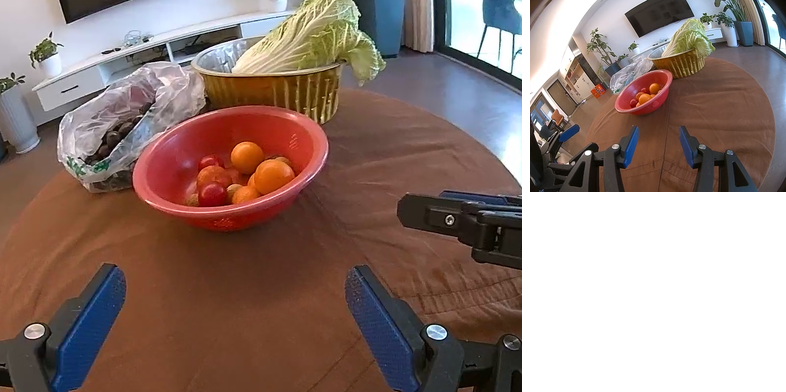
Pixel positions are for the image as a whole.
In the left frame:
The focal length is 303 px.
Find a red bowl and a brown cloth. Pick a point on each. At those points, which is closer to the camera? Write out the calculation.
Red bowl: pixel (293, 139), depth ≈ 33.4 cm
Brown cloth: pixel (244, 313), depth ≈ 21.6 cm
Depths: 21.6 < 33.4
Answer: brown cloth
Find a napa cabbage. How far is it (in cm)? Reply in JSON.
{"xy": [318, 34], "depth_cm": 33.9}
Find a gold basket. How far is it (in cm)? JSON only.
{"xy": [293, 93], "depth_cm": 36.6}
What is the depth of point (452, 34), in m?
1.983
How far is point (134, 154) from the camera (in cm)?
34.6
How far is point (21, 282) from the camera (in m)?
0.273
